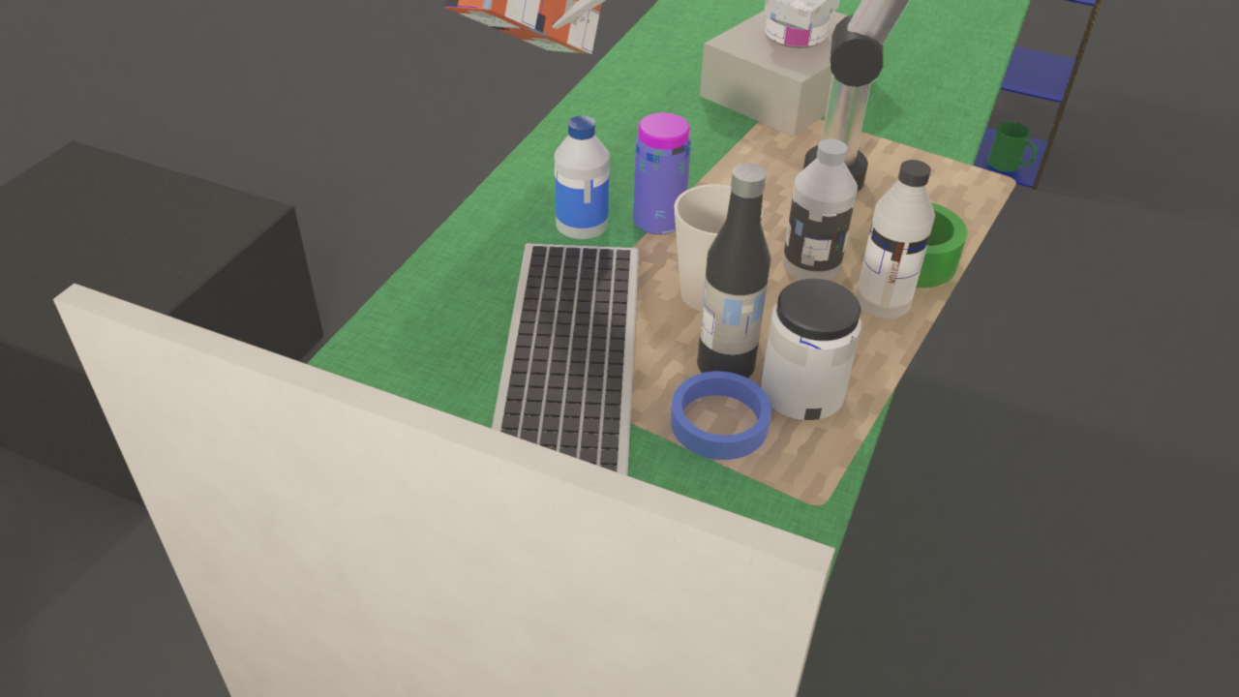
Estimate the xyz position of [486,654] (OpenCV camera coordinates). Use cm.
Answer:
(-10.5, 24.2, 83.2)

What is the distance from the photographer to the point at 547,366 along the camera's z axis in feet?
3.448

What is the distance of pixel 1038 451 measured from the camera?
83.25 inches

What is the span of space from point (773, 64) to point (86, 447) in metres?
1.392

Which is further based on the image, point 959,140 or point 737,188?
point 959,140

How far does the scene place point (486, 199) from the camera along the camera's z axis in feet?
4.226

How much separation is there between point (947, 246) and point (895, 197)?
136 mm

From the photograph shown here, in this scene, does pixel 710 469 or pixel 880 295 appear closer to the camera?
pixel 710 469

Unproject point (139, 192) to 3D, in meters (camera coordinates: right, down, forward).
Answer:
(-0.961, -0.313, 2.108)

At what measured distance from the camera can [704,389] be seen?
1.037 meters

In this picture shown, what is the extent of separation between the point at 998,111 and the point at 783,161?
2.020m

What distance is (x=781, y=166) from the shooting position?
1.355 m

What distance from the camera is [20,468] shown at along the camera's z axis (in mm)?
2030

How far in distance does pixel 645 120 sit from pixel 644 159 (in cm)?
4.4

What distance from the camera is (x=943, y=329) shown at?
7.821 ft

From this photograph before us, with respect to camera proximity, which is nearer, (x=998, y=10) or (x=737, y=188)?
(x=737, y=188)

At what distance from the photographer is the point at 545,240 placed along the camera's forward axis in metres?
1.230
